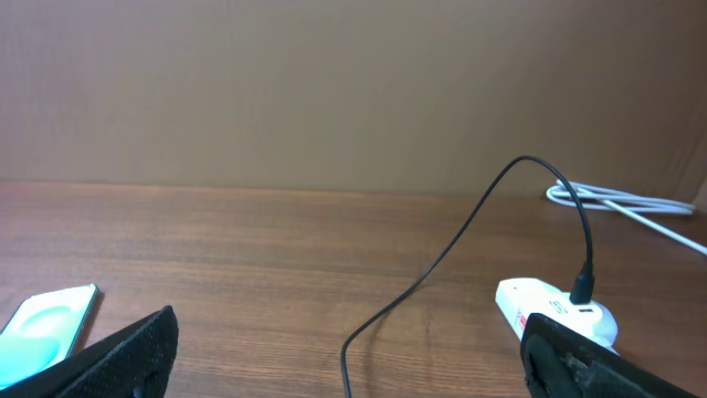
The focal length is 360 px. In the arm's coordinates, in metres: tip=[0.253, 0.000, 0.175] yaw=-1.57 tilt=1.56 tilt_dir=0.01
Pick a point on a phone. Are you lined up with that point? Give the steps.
Phone: at (42, 330)
Spot straight below the gripper: below the picture
Error right in the picture ≈ -0.286 m
Error up in the picture ≈ 0.173 m
Picture right, in the arm's axes = (cos(yaw), sin(yaw)) = (cos(-1.57), sin(-1.57)) = (0.001, -1.000)
Picture up, in the arm's axes = (-sin(yaw), cos(yaw)) = (1.000, 0.001)
Move = error right × picture right + error up × picture up = -0.286 × (0.001, -1.000) + 0.173 × (1.000, 0.001) = (0.173, 0.286) m
Goal = tip + move = (0.253, 0.000) + (0.173, 0.286) = (0.426, 0.286) m
Distance to move = √(0.173² + 0.286²) = 0.334 m
Lined up (within 0.02 m)? 0.334 ≥ 0.02, so no
